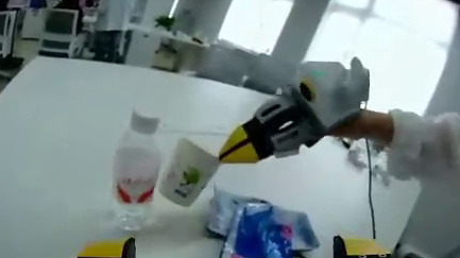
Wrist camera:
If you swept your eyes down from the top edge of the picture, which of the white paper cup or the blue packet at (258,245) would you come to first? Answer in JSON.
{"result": "the white paper cup"}
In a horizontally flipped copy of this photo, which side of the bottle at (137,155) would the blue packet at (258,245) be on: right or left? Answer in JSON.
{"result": "left"}
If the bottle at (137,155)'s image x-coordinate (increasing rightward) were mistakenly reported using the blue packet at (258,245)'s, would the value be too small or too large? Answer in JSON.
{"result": "too large"}
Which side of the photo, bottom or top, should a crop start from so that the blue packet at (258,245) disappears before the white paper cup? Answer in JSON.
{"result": "bottom"}
